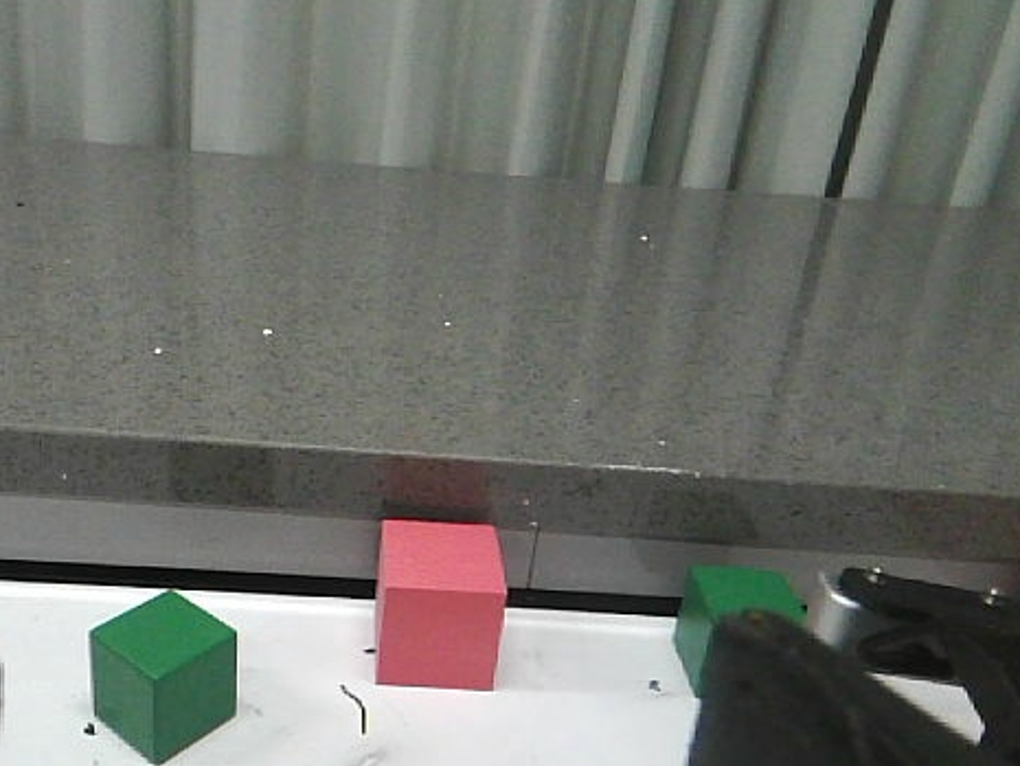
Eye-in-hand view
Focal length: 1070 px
[request] If this photo were rotated a quarter turn clockwise, which part would the green cube near (165,674) end up in, bottom or top?
[reply] Top
[request] If the wrist camera were rolled a full turn about its viewing axis before the shot, which side of the pink cube near (439,604) would the green cube near (165,674) appear on, right or left?
[reply] Left
